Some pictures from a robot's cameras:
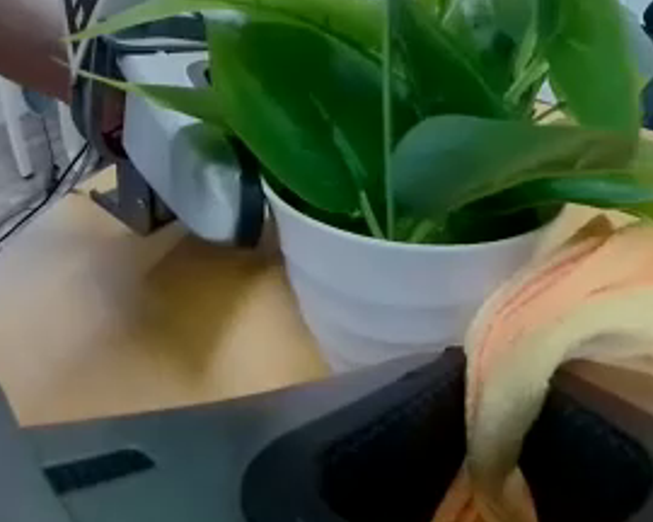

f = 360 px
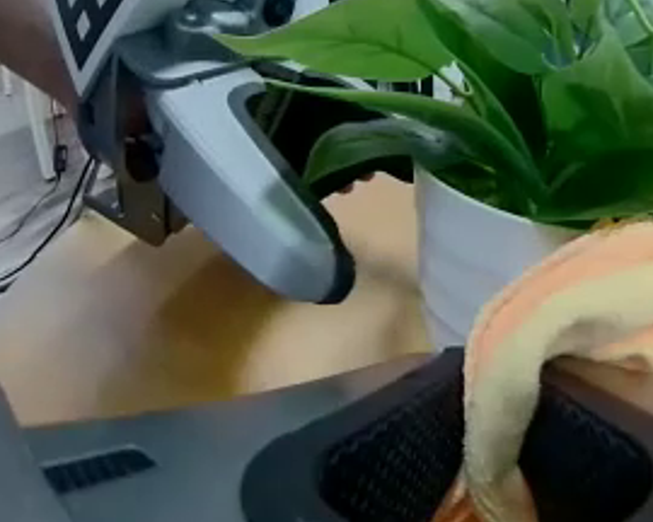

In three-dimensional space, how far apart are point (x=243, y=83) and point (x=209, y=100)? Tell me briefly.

Around 2.0 centimetres, point to point.

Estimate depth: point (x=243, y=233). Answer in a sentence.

Its depth is about 12.3 centimetres.

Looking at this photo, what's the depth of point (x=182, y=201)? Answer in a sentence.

I'd estimate 13.5 centimetres.

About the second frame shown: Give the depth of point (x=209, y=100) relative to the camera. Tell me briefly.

13.3 centimetres, roughly.

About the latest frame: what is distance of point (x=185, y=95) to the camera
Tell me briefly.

About 13.0 centimetres.

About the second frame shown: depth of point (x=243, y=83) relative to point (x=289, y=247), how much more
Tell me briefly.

Roughly 2.9 centimetres.

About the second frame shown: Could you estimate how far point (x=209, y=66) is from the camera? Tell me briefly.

Somewhere near 14.2 centimetres.

